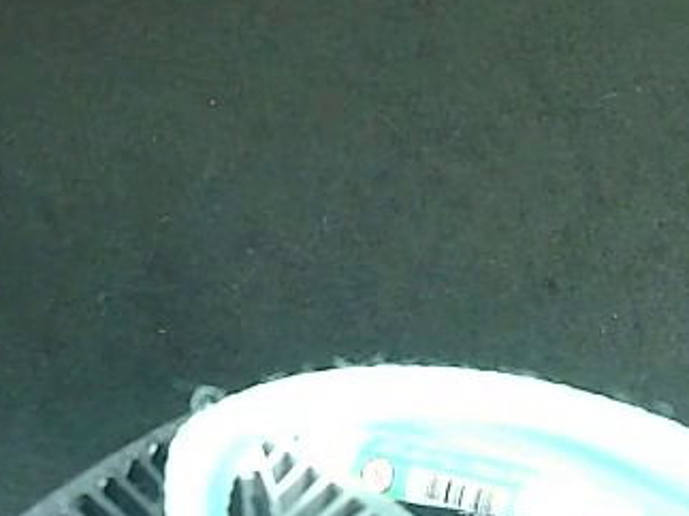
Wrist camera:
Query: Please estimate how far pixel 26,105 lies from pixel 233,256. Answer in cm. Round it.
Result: Approximately 7 cm.
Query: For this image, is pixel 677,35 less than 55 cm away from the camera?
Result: yes
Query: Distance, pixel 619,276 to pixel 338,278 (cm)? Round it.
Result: About 8 cm apart.
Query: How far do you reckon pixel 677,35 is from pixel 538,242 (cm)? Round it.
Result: roughly 7 cm
